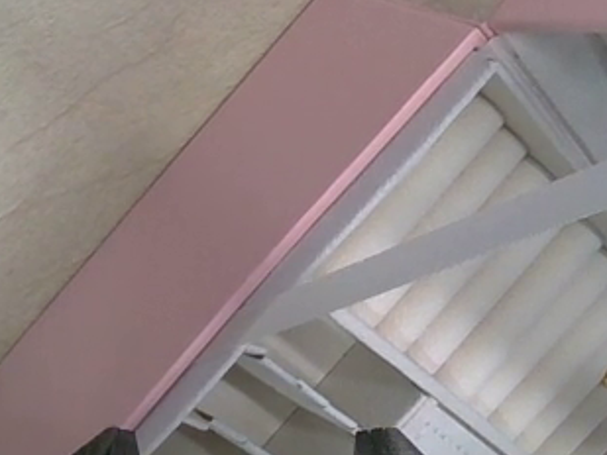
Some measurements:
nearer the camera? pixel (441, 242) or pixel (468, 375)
pixel (441, 242)
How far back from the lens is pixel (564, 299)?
236 mm
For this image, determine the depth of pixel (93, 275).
239 mm
